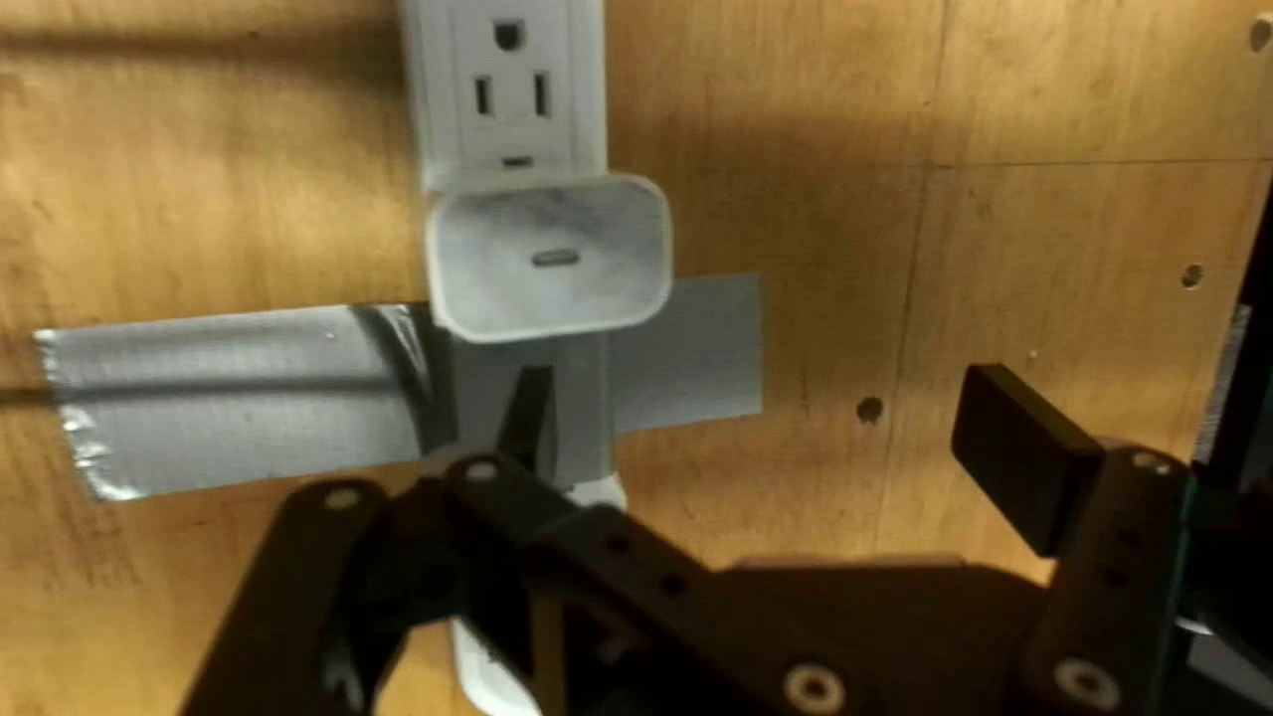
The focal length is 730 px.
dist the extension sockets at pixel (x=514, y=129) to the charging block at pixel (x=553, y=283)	0.047 m
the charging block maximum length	0.046 m
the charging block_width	0.029 m
